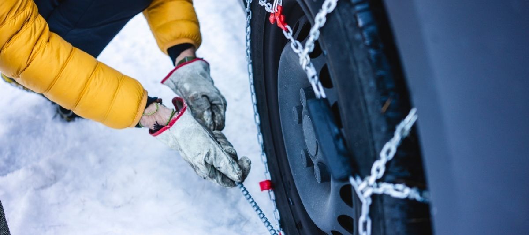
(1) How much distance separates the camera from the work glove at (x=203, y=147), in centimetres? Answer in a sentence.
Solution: The work glove at (x=203, y=147) is at a depth of 99.9 cm.
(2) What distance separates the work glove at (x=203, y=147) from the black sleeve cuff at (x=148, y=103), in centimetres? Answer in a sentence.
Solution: The straight-line distance between the work glove at (x=203, y=147) and the black sleeve cuff at (x=148, y=103) is 13.1 cm.
